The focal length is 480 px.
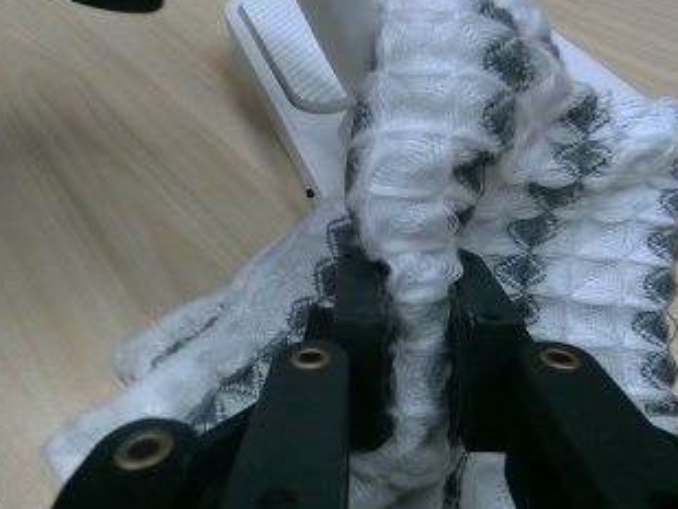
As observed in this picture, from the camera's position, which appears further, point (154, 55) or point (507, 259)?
point (154, 55)

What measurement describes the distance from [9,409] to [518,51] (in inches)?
5.73

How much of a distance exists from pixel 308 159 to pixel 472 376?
0.338 feet

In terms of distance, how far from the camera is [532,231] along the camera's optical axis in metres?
0.102

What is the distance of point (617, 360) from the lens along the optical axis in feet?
0.307

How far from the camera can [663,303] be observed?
96 mm

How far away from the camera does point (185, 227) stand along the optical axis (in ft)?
0.520

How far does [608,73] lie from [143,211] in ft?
0.559

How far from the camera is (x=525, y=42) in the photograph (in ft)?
0.274

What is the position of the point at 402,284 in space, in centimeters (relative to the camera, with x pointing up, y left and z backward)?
(-0.5, -1.1, -8.2)

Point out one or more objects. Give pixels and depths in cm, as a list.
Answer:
- patterned cloth (558, 242): 10.2 cm

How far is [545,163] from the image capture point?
0.314 feet

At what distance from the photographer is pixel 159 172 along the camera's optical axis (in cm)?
17.5

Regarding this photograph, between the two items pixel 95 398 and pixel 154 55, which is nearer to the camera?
pixel 95 398

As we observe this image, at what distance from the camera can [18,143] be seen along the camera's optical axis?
7.52 inches

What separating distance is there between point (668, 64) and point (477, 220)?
16.3 centimetres

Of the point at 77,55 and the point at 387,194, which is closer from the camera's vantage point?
the point at 387,194

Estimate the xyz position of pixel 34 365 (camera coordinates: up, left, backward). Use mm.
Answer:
(-30, 83, -133)
